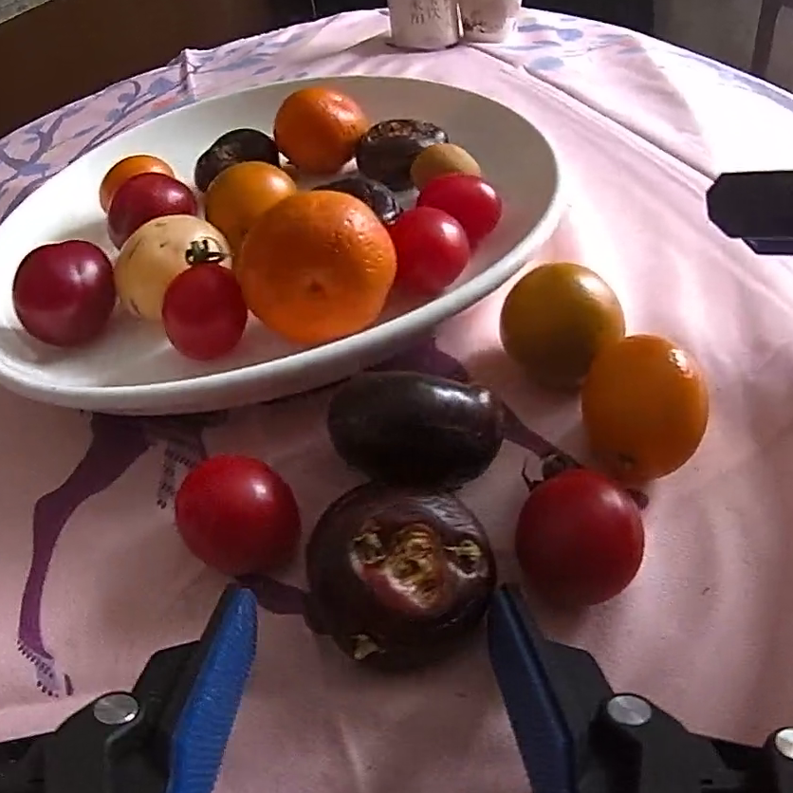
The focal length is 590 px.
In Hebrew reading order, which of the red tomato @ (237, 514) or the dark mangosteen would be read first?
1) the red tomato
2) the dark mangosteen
2

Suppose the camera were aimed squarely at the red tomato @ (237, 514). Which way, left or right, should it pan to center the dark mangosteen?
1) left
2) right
2

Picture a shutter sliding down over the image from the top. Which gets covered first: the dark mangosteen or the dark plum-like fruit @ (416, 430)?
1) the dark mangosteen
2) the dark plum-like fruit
2

